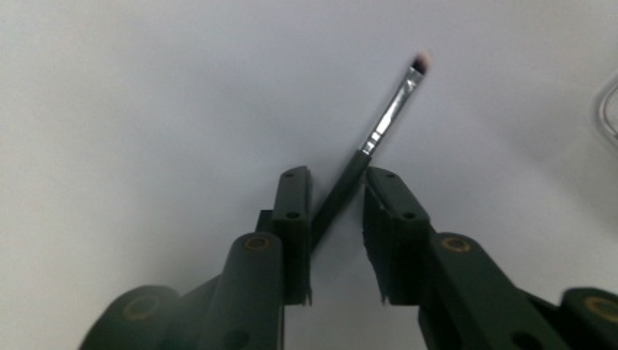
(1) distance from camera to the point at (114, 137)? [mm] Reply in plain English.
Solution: Seen from the camera, the point at (114, 137) lies at a depth of 108 millimeters.
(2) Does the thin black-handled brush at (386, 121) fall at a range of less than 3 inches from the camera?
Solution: Nope
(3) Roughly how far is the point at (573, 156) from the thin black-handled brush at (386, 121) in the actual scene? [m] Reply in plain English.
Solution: The distance from the point at (573, 156) to the thin black-handled brush at (386, 121) is 0.064 meters.
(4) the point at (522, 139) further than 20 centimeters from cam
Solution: Nope
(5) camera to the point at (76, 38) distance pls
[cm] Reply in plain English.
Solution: In camera coordinates, the point at (76, 38) has a depth of 10.3 centimeters.
